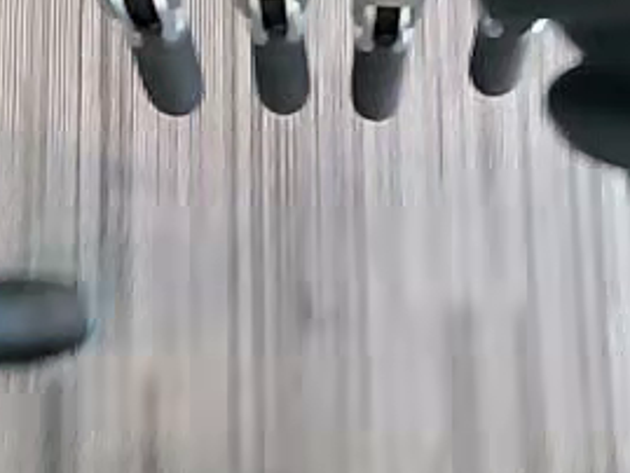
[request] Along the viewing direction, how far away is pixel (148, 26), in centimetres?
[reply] 13.8
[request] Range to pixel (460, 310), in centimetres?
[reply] 62.4
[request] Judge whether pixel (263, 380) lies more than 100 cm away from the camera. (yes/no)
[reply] no
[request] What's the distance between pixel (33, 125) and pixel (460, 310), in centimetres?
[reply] 38.3
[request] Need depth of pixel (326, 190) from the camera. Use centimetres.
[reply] 59.8
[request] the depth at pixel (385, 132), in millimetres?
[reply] 613
